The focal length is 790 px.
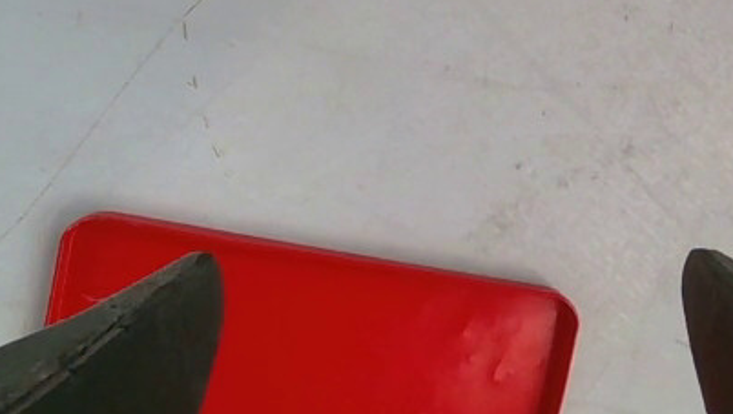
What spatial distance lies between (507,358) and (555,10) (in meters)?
0.144

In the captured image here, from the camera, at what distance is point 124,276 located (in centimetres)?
31.2

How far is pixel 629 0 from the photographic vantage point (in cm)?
30.6

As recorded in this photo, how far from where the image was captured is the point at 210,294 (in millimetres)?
147

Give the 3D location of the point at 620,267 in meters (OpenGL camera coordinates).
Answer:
(0.108, -0.026, -0.322)

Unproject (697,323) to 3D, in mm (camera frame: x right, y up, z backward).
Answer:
(60, -21, -136)

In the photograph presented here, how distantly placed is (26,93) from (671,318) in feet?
0.892

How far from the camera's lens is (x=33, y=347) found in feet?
0.337

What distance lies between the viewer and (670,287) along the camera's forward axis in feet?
1.064

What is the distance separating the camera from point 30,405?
88mm

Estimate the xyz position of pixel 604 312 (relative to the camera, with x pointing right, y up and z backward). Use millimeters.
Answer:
(101, -45, -325)

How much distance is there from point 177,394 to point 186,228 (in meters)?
0.185

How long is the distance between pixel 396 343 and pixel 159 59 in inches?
5.66

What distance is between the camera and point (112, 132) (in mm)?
306

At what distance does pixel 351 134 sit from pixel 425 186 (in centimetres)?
3.6

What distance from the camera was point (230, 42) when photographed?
30.3 cm

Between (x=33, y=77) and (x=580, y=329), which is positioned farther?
(x=580, y=329)

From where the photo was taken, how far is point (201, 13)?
11.86 inches

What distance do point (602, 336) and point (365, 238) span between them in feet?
0.359

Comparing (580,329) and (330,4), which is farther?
(580,329)
